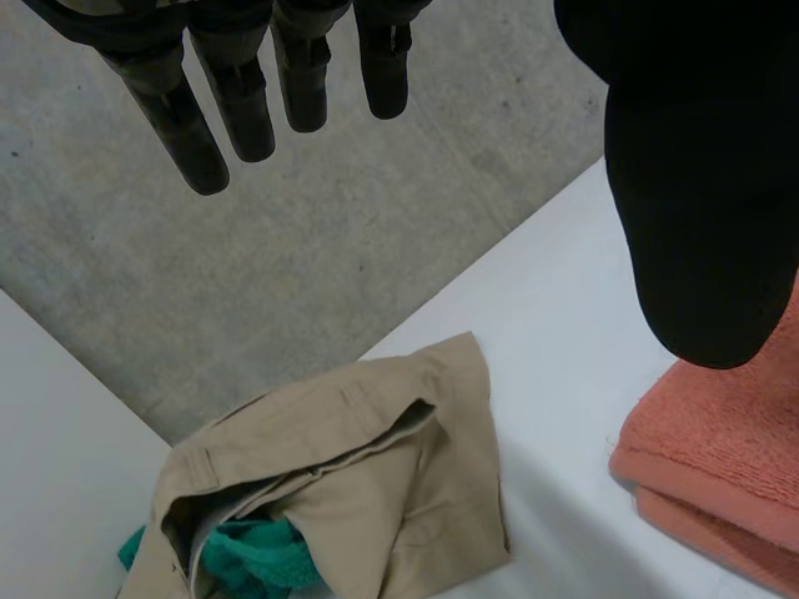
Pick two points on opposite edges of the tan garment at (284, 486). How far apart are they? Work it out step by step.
Real span ≈ 22.3 cm
Edges: (152, 503), (499, 459)
Apparent span = √((499 − 152)² + (503 − 459)²) = 350 px
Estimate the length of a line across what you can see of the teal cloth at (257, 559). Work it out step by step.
Real span ≈ 6.3 cm
Edges: (202, 561), (310, 558)
Apparent span = √((310 − 202)² + (561 − 558)²) = 108 px
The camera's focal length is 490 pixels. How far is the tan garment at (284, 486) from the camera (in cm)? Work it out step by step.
Depth = focal length × real span / apparent span = 490 × 22.3 / 350 = 31.2 cm
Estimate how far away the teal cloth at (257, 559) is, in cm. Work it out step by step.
Depth = focal length × real span / apparent span = 490 × 6.3 / 108 = 28.6 cm
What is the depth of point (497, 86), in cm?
69.1
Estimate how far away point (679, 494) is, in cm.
22.4
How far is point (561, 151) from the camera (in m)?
0.730
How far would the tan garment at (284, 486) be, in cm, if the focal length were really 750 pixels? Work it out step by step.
Depth = focal length × real span / apparent span = 750 × 22.3 / 350 = 47.8 cm
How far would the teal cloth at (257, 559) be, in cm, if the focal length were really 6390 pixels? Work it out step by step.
Depth = focal length × real span / apparent span = 6390 × 6.3 / 108 = 372.8 cm
